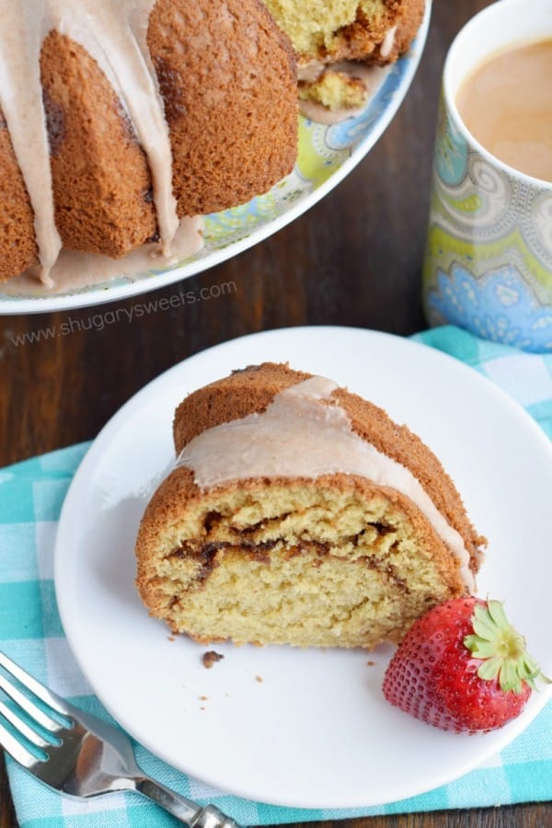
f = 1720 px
(1) Depth estimate for the surface at (x=36, y=566), please.
Solution: 58.2 cm
(2) Depth estimate for the cake slice seen at (x=299, y=518), please.
Solution: 52.3 cm
(3) Depth estimate for the surface at (x=503, y=638), please.
Solution: 51.7 cm
(4) Depth estimate for the surface at (x=294, y=685), please.
Solution: 54.3 cm
(5) Depth estimate for the surface at (x=215, y=147), please.
Solution: 51.4 cm
